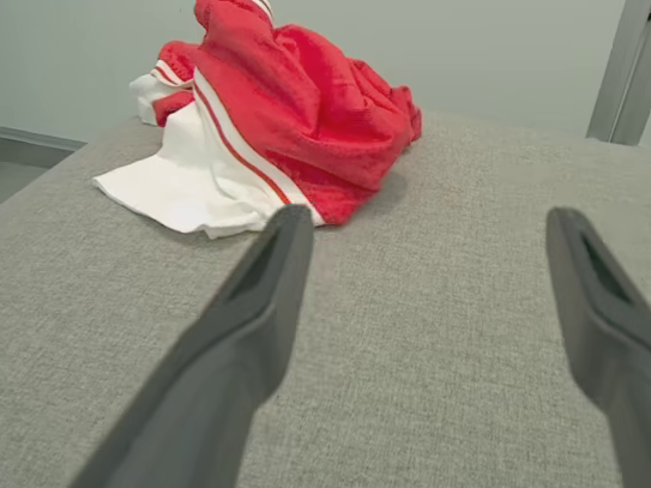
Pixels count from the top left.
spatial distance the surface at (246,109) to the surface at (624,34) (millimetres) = 561
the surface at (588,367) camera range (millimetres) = 80
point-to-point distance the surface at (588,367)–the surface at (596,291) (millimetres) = 11
